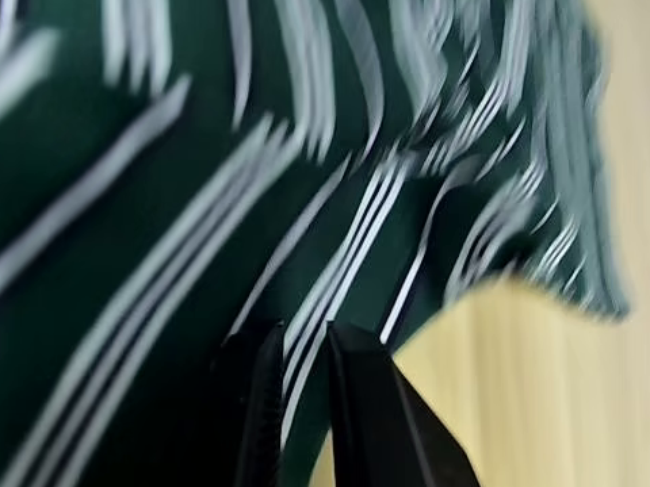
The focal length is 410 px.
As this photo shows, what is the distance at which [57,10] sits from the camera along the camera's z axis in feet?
0.290

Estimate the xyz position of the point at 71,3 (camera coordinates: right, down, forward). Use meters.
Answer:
(-0.053, -0.050, 0.090)

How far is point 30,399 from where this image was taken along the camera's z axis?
7.1 centimetres

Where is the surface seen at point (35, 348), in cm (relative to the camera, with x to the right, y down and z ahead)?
(-5.5, 2.0, 7.4)

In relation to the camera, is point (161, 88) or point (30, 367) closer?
point (30, 367)

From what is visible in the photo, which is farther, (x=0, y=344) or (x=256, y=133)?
(x=256, y=133)

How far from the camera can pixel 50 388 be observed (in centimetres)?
7.4

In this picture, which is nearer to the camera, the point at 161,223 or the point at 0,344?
the point at 0,344

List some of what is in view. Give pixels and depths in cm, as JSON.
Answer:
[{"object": "striped fabric", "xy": [79, 213], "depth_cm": 8.3}]

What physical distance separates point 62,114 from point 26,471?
0.227 feet

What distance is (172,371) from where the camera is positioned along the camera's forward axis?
8.7cm

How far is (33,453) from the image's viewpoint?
6.9cm

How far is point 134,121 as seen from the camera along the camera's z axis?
0.094 m

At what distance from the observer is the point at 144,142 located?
0.094m

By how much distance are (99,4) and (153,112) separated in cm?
2.4

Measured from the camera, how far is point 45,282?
7.8cm

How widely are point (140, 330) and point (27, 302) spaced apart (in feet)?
0.069

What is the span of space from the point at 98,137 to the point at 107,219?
1.7 centimetres
